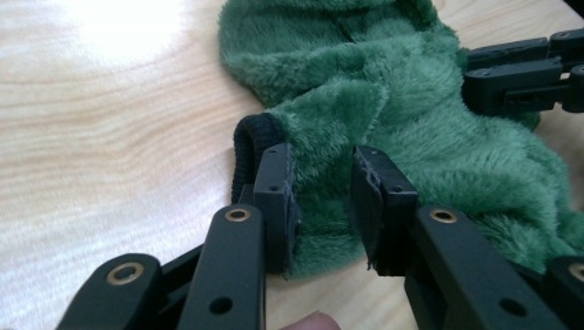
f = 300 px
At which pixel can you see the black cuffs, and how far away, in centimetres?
(248, 147), 10 centimetres
